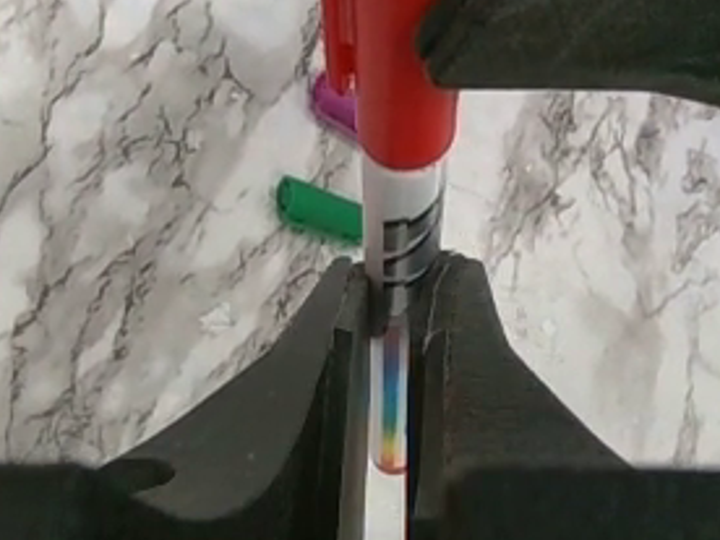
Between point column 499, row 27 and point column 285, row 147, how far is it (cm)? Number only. 25.6
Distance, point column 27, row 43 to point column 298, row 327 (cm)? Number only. 21.2
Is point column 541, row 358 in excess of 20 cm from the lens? Yes
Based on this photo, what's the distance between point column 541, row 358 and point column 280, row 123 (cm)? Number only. 13.6
